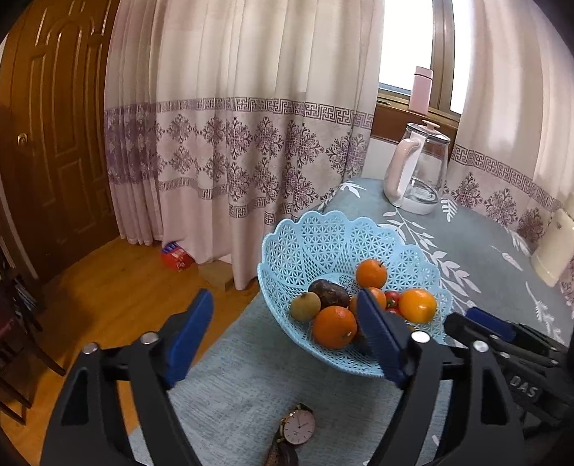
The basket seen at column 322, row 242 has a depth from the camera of 289 millimetres.
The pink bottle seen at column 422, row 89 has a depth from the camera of 502 millimetres.
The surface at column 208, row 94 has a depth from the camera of 741 millimetres.
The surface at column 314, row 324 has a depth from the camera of 181 millimetres.
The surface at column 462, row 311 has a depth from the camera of 236 millimetres.
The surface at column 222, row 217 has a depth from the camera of 1050 millimetres.
